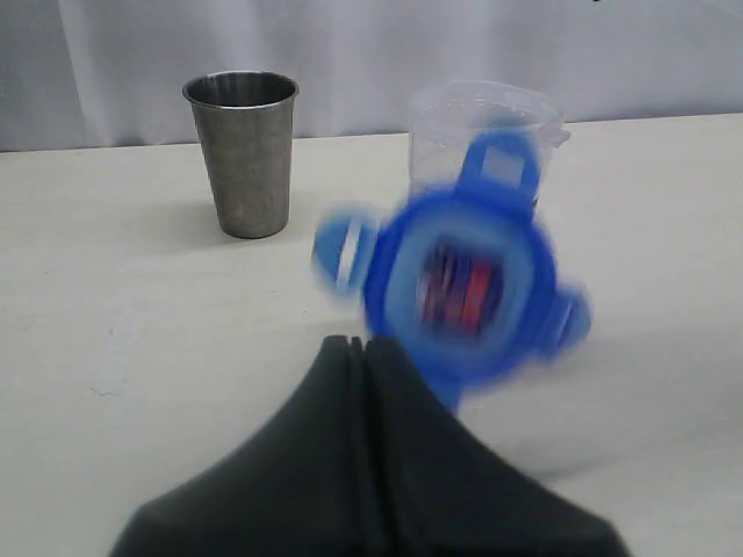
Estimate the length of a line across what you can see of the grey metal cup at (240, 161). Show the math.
Physical size ≈ 14.1 cm
Edges: (240, 72), (240, 237)
Size in pixels = 237 − 72 = 165 px
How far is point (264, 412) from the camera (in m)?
0.347
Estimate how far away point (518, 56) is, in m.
0.696
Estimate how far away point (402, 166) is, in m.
0.641
